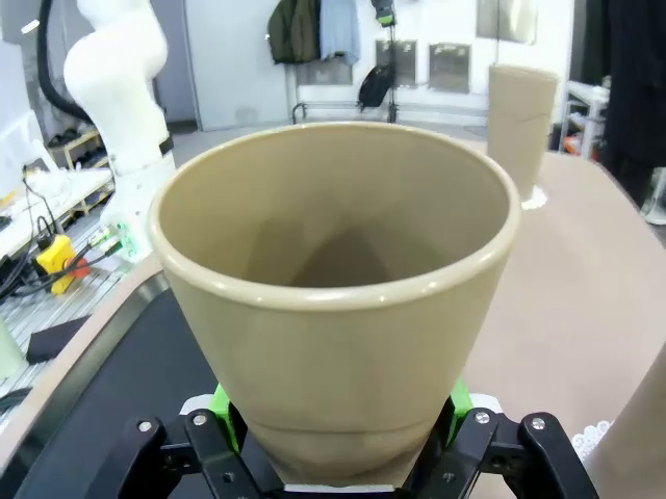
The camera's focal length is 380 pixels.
So is the held cup seen at (x=337, y=323) further from the camera than 2.4 centimeters, would you say?
yes
What's the straight distance from the held cup seen at (x=337, y=323) over to the spot at (x=460, y=62)?
371.5 centimeters
Give the depth of the spot at (x=460, y=62) relative to the camera.
307.1 centimeters
In this picture, how far from the camera is the spot at (x=157, y=436)?
8.7 centimeters
Ranking the spot at (x=403, y=109) and the spot at (x=489, y=416) by distance from the camera, which comes out farther?
the spot at (x=403, y=109)
